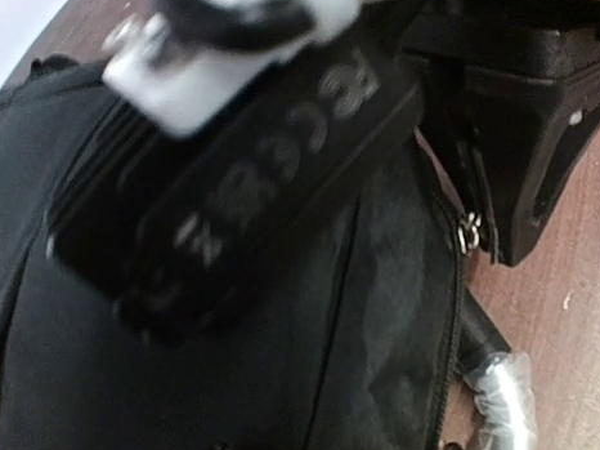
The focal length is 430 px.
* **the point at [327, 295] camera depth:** 9.7 cm
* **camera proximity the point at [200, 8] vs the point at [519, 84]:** The point at [200, 8]
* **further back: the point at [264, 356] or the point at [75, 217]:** The point at [264, 356]
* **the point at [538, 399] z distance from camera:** 14.0 cm
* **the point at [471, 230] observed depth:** 12.3 cm
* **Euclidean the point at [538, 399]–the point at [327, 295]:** 10.8 cm
